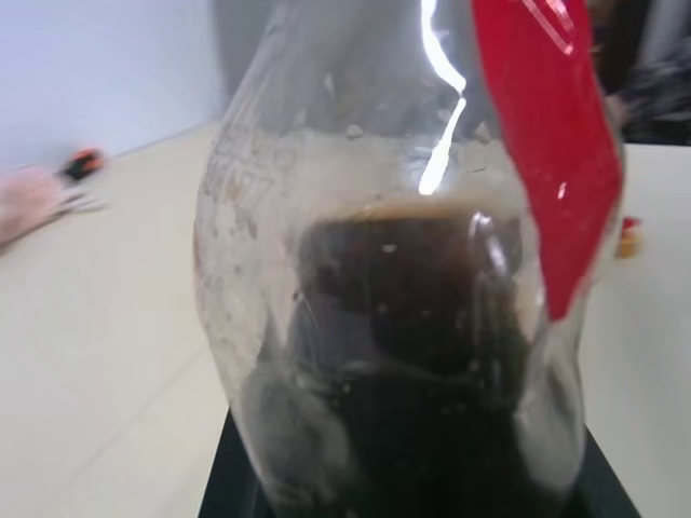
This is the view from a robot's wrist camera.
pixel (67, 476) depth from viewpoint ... 18.8 cm.
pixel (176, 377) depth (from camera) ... 23.7 cm.
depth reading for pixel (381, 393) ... 6.7 cm.
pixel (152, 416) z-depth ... 21.5 cm.
